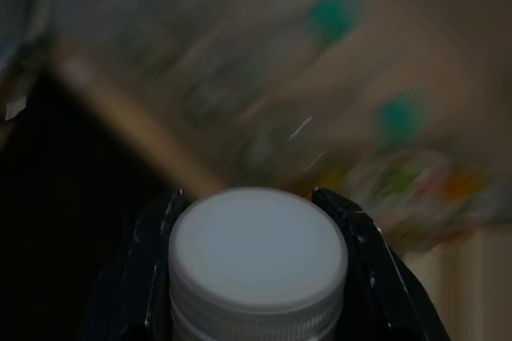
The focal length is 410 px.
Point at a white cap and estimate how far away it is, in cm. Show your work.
Position in the image: (257, 263)
Opposite edges: (170, 281), (344, 281)
Apparent size = 344 - 170 = 174 px
Physical size ≈ 3.1 cm
Distance from the camera = focal length * physical size / apparent size = 410 * 3.1 / 174 = 7.3 cm
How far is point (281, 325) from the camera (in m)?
0.069
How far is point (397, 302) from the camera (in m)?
0.065
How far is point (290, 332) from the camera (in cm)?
7.0
